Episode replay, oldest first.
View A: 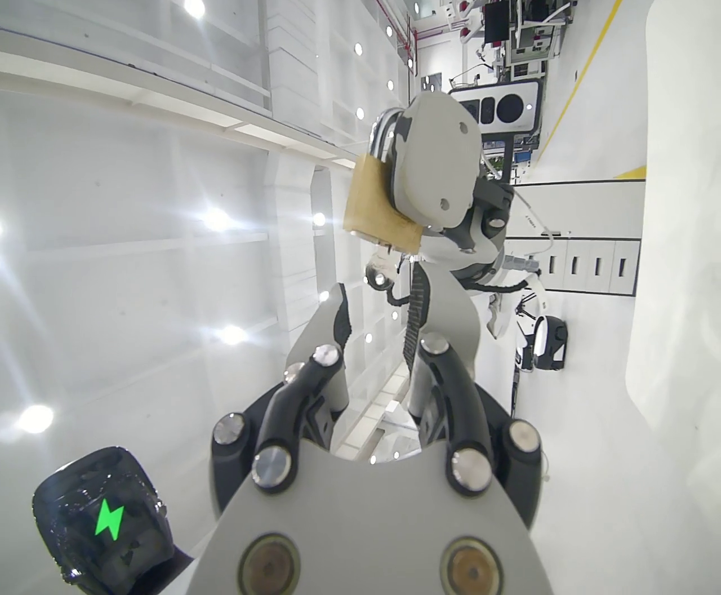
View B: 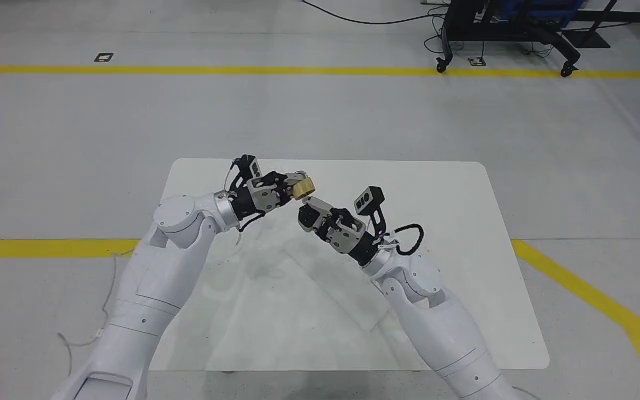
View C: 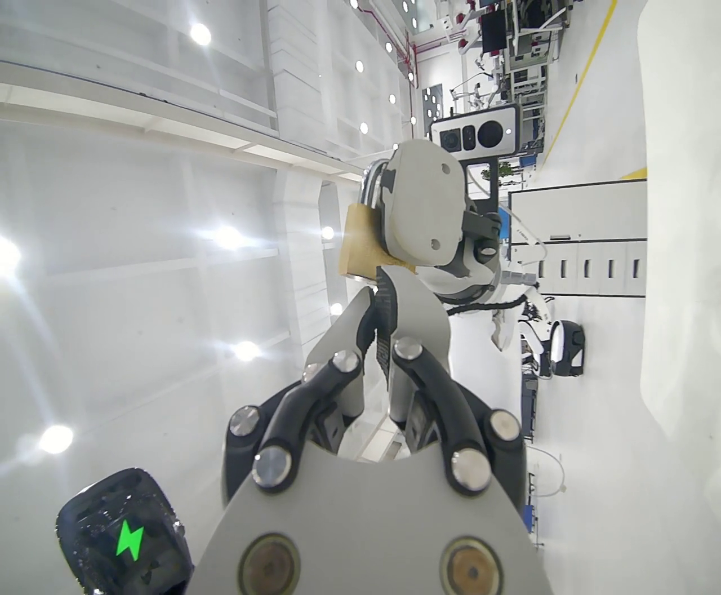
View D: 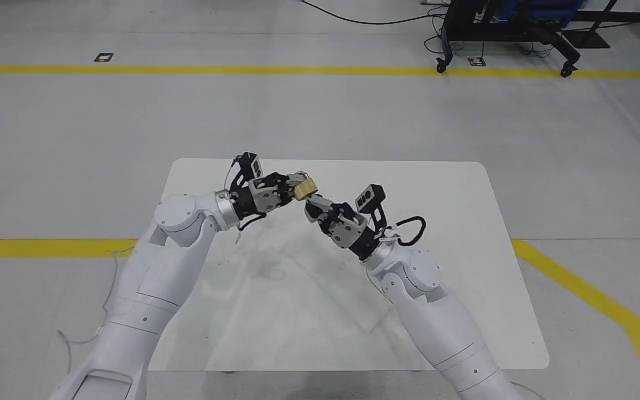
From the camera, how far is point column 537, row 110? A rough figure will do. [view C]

Roughly 457 cm from the viewpoint.

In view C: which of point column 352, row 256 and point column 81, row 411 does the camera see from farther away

Point column 81, row 411 is further.

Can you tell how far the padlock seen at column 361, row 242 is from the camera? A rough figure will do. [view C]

The depth is 12 cm.

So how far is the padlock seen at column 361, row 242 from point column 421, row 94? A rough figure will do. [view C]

Close to 750 cm.

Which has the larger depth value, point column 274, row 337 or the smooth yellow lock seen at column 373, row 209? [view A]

Point column 274, row 337.

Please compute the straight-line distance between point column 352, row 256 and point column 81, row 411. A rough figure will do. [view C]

approx 353 cm

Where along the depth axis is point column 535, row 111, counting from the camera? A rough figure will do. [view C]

It's 460 cm away.

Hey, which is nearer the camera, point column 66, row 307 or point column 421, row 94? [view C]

Point column 66, row 307 is in front.

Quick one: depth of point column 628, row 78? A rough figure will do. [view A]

Approximately 172 cm.

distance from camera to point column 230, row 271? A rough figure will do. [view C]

336 cm.

